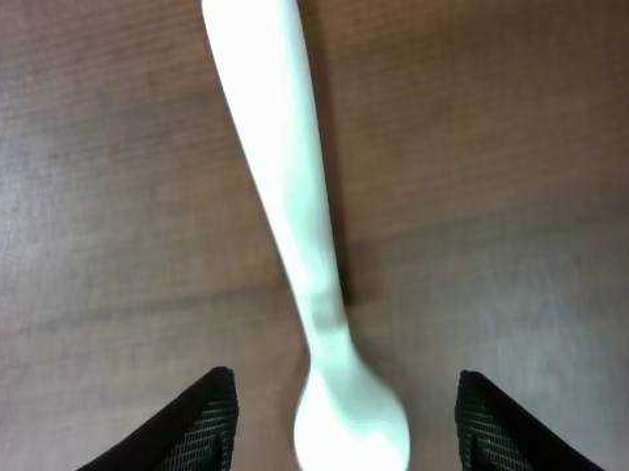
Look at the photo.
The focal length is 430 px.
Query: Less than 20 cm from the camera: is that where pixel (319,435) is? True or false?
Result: true
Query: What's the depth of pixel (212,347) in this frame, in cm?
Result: 12.6 cm
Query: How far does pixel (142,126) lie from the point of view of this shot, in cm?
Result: 11.3 cm
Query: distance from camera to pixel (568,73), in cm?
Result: 11.0 cm
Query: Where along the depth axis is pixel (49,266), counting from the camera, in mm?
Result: 120 mm
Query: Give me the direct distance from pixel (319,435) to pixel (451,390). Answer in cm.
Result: 4.3 cm
